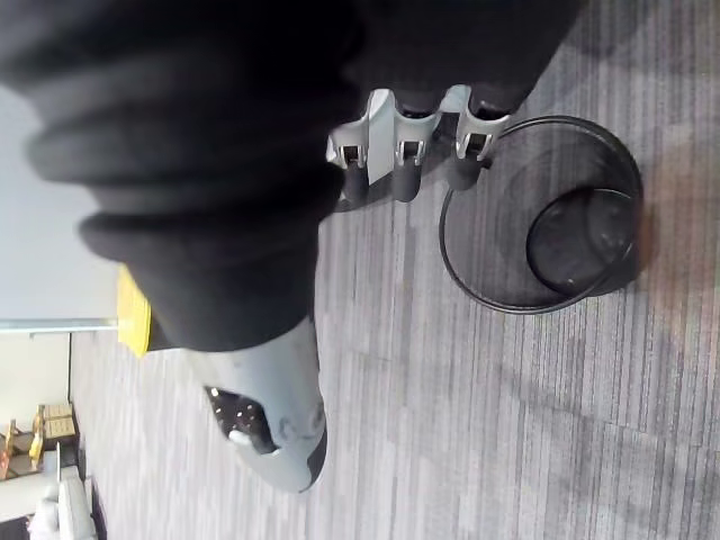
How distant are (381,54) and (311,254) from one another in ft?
0.125

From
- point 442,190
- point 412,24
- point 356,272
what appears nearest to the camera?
point 412,24

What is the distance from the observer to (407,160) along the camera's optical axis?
149mm

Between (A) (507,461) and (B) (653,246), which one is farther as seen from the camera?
(A) (507,461)

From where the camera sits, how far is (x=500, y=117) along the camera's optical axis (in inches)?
4.55

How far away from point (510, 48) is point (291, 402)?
0.084 meters

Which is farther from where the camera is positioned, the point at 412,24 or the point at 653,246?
the point at 653,246

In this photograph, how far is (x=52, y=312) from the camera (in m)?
1.232

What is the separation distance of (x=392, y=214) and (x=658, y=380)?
0.603 metres

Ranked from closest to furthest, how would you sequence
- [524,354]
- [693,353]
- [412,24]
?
1. [412,24]
2. [693,353]
3. [524,354]

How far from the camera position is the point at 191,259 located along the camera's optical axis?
51 millimetres

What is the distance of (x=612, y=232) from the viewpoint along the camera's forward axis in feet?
1.706

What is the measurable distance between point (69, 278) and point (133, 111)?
1.591 metres

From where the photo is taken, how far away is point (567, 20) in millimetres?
70

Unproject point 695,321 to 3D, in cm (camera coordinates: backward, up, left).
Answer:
(-44.6, -5.2, -45.7)

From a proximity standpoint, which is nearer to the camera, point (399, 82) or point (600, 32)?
point (399, 82)

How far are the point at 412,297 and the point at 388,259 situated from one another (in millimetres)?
127

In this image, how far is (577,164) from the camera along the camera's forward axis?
1.854 feet

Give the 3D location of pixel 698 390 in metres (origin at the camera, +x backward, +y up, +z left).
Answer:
(-0.440, -0.143, -0.456)

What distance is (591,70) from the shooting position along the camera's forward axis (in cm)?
54.7

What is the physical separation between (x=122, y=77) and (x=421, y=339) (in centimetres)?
77.9

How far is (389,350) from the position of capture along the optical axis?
33.51 inches

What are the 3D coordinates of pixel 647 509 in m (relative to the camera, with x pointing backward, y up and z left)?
(-0.467, -0.318, -0.415)
